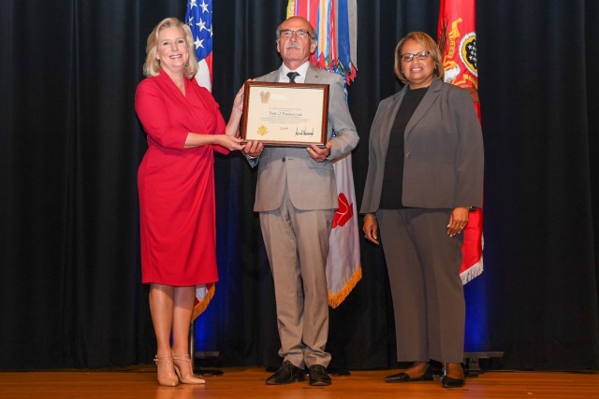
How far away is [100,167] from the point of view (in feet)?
12.8

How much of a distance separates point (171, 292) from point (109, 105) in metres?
1.35

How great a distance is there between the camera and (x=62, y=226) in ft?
12.8

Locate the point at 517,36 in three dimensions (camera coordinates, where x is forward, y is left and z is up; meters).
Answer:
(4.03, -1.34, 1.00)

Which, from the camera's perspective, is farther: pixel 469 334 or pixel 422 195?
pixel 469 334

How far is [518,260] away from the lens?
393 cm

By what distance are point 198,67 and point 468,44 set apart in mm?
1506

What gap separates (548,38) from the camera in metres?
4.01

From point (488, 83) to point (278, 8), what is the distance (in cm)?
136

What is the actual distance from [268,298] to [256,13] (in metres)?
1.73

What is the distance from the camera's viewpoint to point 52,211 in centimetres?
391

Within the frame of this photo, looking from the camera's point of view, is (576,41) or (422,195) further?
(576,41)

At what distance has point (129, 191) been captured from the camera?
392 cm

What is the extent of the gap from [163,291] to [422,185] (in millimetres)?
1352

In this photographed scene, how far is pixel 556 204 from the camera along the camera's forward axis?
3914 mm

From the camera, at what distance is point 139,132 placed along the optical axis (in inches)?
157

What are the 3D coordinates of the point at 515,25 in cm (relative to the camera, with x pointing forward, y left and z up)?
(404, -133, 107)

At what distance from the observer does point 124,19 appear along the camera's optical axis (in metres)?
3.99

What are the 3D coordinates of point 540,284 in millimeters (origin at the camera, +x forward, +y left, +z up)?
(3920, -1443, -510)

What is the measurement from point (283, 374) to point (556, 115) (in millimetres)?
2257

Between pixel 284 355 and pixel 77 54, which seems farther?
pixel 77 54
